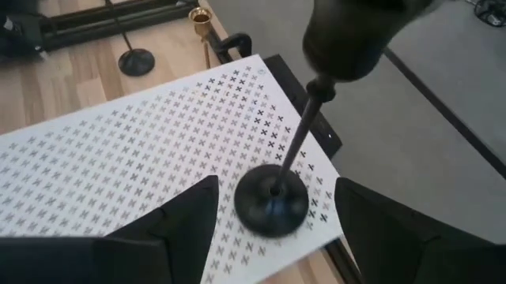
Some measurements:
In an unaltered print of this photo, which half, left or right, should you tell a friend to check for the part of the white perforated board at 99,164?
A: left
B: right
A
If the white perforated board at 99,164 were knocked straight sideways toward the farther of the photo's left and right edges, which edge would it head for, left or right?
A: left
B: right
B
